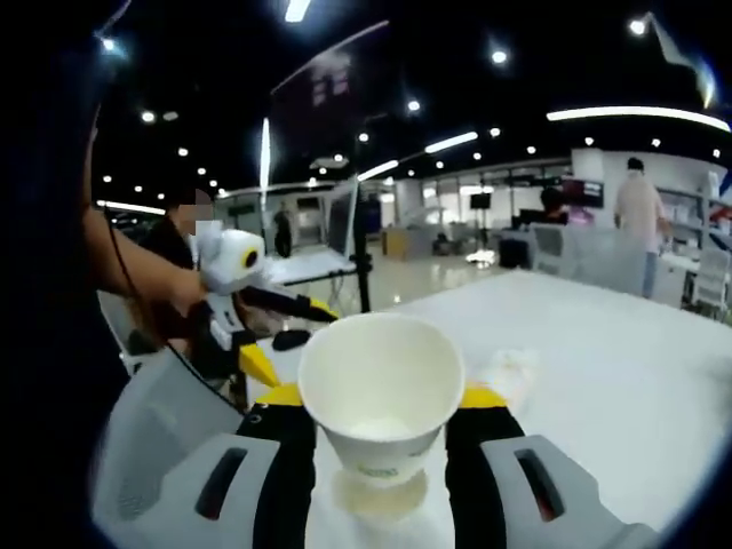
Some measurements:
Note to self: check how much farther the white paper cup seen at 381,400 is from the camera than the surface at 265,471. Use inches.
3.3 inches
Note to self: check how much farther the surface at 549,398 is from the camera than the surface at 216,253. Use inches.
1.8 inches
Note to self: check how much farther the surface at 295,121 is from the camera than the surface at 308,335. Use inches.
3.6 inches
Note to self: check how much farther the surface at 450,151 is from the camera than the surface at 343,211. Use inches.
183.8 inches
So how far is the white paper cup seen at 381,400 from the surface at 295,121? Use inches.
32.9 inches
how far away is the surface at 450,151 from the surface at 549,398
Use inches.
248.4 inches
What is the direct line distance between the surface at 308,335 and the surface at 265,471? Use inches.
21.2 inches
